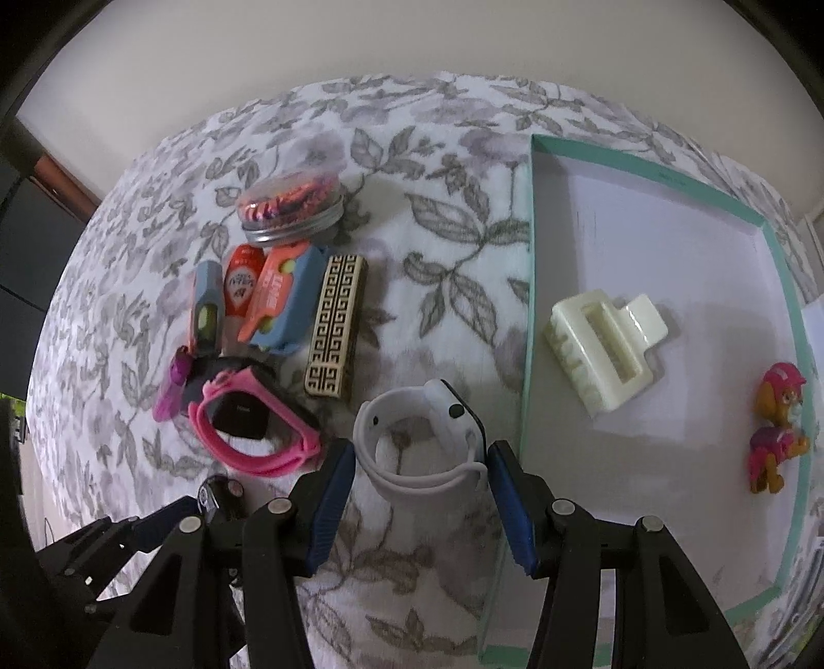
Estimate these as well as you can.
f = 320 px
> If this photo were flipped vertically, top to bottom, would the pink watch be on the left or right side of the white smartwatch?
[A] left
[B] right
A
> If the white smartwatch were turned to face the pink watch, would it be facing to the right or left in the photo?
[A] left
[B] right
A
